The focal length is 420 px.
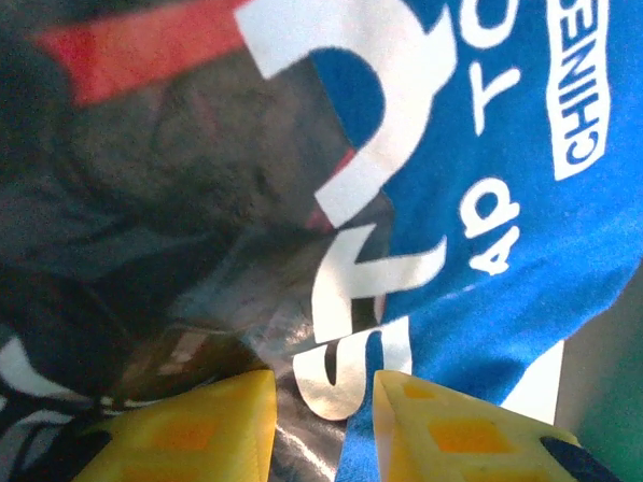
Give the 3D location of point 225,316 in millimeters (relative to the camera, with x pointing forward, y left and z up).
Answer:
(76, 17, -14)

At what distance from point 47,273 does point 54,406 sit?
0.074ft

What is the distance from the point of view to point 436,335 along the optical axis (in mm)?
111

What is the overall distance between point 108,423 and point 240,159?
47mm

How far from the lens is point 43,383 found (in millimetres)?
64

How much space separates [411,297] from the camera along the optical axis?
0.100m

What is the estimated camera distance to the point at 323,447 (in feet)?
0.337

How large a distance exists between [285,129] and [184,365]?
1.81 inches

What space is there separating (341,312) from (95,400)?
1.90 inches

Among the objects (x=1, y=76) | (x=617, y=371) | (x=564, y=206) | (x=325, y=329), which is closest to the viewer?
(x=1, y=76)

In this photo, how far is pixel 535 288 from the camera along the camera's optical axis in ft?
0.427

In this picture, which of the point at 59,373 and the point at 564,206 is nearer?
the point at 59,373

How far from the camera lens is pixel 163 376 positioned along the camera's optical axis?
0.075 m

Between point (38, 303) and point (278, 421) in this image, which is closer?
point (38, 303)

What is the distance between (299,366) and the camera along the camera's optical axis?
0.299ft

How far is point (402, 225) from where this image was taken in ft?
0.294

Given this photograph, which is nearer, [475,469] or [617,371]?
[475,469]

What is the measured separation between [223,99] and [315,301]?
0.043 m

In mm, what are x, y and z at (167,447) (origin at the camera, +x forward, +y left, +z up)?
(60, 22, -30)

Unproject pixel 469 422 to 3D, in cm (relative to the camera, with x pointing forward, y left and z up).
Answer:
(6.9, -2.4, -3.0)

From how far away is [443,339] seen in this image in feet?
0.371

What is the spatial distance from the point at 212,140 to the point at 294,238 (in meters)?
0.023

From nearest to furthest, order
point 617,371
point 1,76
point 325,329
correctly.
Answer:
1. point 1,76
2. point 325,329
3. point 617,371
